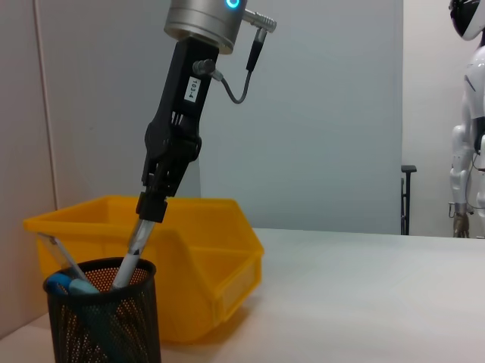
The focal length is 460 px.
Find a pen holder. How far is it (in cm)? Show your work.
Position in the image: (108, 325)
Edge pixels: (49, 315), (156, 309)
Size in pixels = sqrt((156 - 49)^2 + (315 - 309)^2) = 107 px
Real size: about 7.5 cm
Distance = focal length * real size / size in pixels = 460 * 7.5 / 107 = 32.2 cm
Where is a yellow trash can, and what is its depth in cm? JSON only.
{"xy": [206, 251], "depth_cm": 55.9}
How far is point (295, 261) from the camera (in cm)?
69.0
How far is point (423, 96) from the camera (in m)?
2.494
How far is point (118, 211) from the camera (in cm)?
60.1
